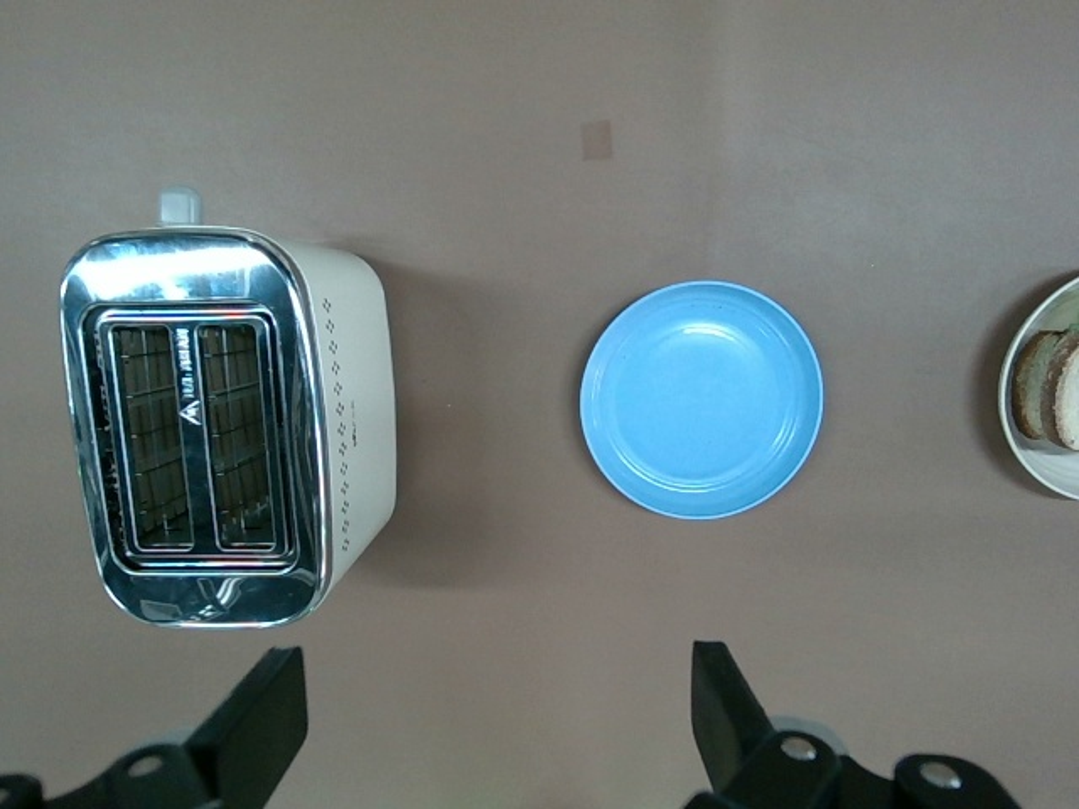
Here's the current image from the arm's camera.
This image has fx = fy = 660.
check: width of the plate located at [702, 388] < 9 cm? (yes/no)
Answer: No
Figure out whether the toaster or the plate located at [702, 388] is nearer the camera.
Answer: The toaster
